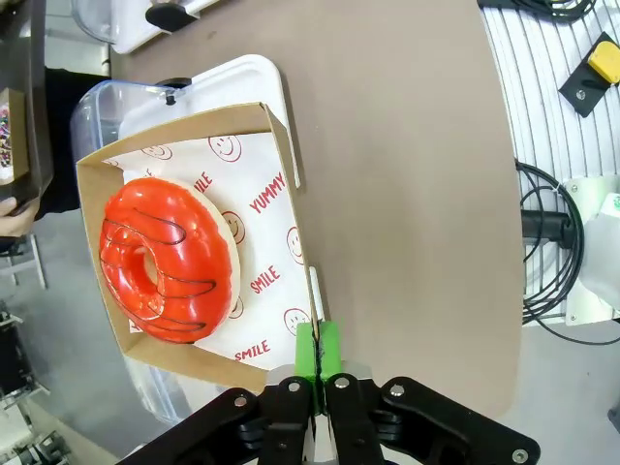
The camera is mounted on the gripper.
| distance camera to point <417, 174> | 38.5 cm |
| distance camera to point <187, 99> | 45.4 cm |
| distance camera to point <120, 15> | 48.4 cm |
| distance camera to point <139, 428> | 240.8 cm |
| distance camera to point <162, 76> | 48.4 cm |
